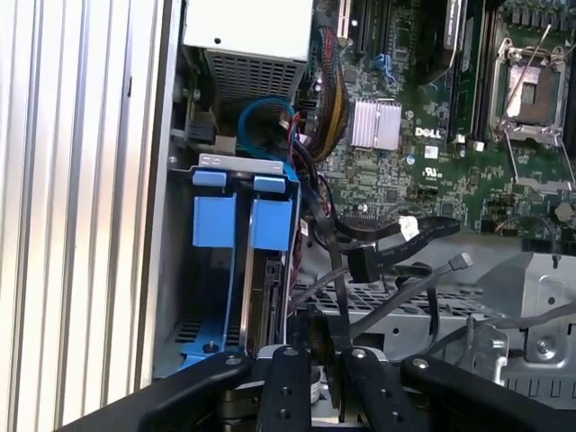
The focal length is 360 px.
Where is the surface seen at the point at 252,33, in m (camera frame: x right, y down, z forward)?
(-0.018, -0.093, 0.176)

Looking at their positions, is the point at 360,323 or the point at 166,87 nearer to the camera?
the point at 166,87

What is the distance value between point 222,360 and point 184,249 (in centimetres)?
15.1

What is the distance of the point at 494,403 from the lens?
8.8 centimetres

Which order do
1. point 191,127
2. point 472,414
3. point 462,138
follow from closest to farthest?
point 472,414 < point 191,127 < point 462,138

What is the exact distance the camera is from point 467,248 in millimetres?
356

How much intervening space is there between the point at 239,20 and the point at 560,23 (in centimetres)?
34.9

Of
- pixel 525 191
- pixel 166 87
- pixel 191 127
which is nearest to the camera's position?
pixel 166 87

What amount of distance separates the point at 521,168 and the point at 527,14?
0.480ft

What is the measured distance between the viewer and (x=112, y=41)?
325mm

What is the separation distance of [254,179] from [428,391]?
129 millimetres

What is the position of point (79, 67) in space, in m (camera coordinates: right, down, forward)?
(-0.191, -0.140, 0.321)

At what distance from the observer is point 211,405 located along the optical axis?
0.342ft

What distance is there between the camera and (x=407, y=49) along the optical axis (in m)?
0.333

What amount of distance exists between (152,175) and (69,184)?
20.4 centimetres

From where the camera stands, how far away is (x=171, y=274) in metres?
0.221

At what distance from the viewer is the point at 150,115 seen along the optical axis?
1.095 ft

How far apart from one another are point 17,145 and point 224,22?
0.258 meters

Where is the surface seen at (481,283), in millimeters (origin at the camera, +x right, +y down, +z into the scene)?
(172, 57, 316)

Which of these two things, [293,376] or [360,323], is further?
[360,323]

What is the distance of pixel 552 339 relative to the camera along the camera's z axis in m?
0.274

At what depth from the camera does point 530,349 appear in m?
0.271

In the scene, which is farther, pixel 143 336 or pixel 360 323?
pixel 360 323
